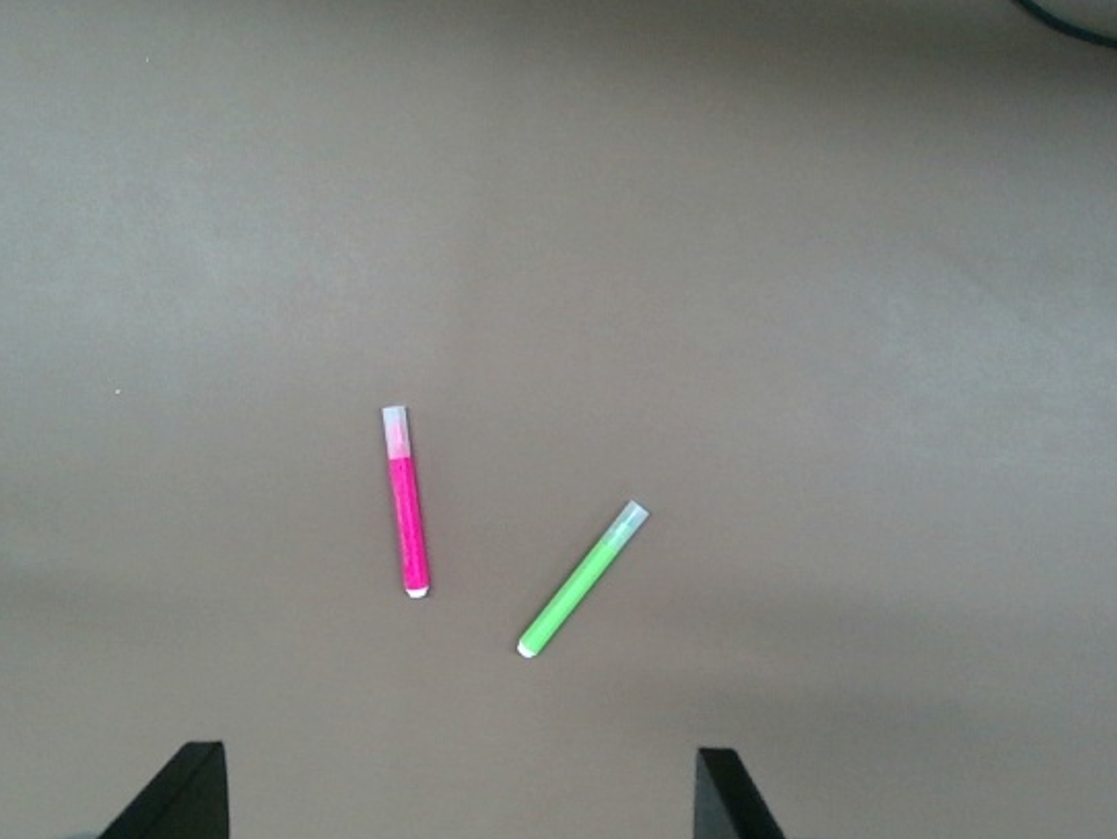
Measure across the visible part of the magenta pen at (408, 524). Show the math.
Physical size: about 13.1 cm
Opposite edges: (393, 406), (418, 596)
Apparent size = sqrt((418 - 393)^2 + (596 - 406)^2) = 192 px
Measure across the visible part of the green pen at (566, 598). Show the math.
Physical size: about 13.2 cm
Opposite edges: (523, 654), (641, 505)
Apparent size = sqrt((641 - 523)^2 + (654 - 505)^2) = 190 px
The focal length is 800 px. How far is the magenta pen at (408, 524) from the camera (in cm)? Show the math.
Distance from the camera = focal length * physical size / apparent size = 800 * 13.1 / 192 = 54.6 cm
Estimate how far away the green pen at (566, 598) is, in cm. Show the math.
Distance from the camera = focal length * physical size / apparent size = 800 * 13.2 / 190 = 55.6 cm
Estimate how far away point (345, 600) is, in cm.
56.4
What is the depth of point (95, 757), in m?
0.578
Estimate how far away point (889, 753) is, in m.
0.574
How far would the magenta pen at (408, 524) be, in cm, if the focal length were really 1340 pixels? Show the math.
Distance from the camera = focal length * physical size / apparent size = 1340 * 13.1 / 192 = 91.4 cm
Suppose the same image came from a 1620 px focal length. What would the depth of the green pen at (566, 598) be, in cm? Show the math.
Distance from the camera = focal length * physical size / apparent size = 1620 * 13.2 / 190 = 112.5 cm
